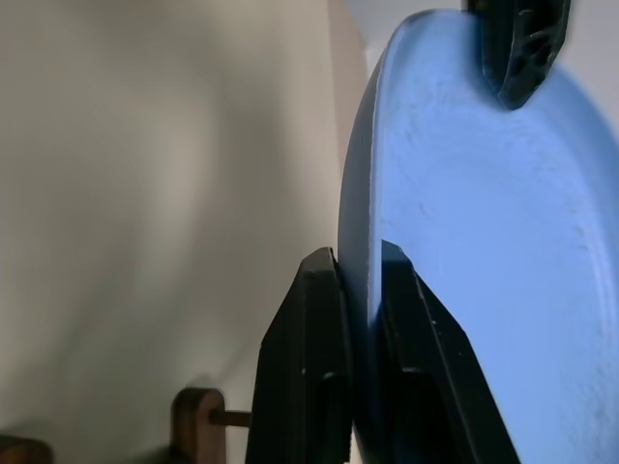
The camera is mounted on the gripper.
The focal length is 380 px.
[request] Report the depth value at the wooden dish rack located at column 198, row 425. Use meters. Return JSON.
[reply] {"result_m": 0.19}
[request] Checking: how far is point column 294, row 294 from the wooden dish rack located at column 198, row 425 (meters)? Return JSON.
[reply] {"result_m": 0.16}
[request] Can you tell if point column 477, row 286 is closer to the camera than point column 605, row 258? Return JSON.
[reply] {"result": true}
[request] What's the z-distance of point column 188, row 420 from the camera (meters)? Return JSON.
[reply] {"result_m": 0.19}
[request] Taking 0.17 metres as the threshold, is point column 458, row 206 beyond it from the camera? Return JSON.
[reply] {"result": false}
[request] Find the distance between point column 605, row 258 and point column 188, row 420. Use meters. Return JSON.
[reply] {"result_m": 0.22}
